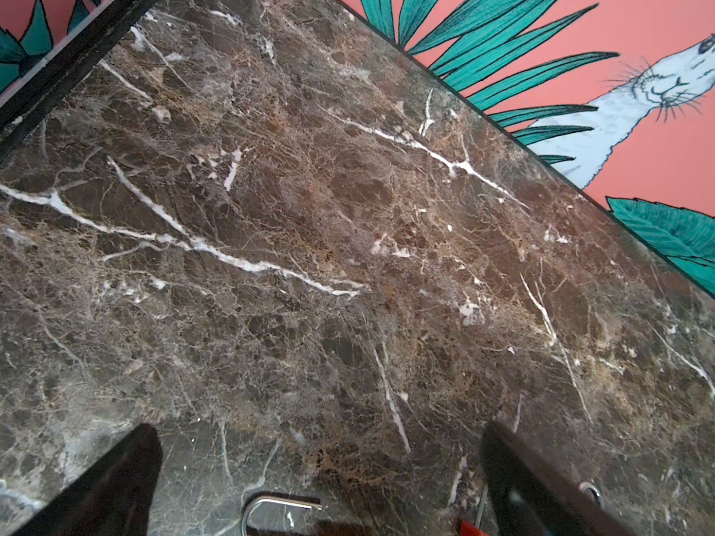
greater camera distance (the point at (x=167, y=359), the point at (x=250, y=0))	the point at (x=250, y=0)
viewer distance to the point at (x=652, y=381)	0.48 metres
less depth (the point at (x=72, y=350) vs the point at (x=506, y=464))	the point at (x=506, y=464)
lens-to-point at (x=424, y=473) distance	0.30 metres
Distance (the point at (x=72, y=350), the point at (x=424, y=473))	0.28 metres
